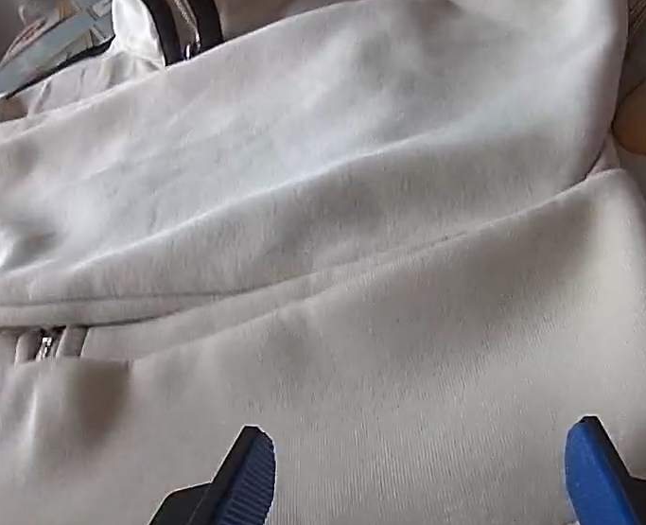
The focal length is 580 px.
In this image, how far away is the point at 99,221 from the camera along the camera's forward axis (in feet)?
0.840

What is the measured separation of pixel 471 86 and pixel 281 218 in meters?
0.094

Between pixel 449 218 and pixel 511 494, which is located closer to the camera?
pixel 511 494

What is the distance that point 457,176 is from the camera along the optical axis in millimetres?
182

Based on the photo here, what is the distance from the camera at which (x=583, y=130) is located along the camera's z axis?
0.176 m

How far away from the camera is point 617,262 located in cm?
14.1

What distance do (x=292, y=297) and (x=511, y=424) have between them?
0.264 ft

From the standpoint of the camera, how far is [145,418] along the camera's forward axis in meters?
0.184

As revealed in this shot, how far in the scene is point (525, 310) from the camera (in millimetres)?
154

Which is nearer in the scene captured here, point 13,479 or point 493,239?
point 493,239

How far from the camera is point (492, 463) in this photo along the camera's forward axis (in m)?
0.138

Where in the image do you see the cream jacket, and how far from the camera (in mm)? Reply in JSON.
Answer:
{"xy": [328, 252], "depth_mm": 187}

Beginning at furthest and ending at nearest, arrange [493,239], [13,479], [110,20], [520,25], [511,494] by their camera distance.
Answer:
[110,20] > [520,25] > [13,479] > [493,239] > [511,494]

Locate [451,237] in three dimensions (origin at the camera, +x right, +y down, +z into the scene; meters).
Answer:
(0.038, -0.007, 0.170)

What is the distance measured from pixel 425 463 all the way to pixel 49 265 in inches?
7.09

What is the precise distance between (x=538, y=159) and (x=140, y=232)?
159 mm

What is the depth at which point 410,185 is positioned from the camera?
0.610 feet

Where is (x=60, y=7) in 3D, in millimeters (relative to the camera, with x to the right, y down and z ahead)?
(-319, -296, 587)
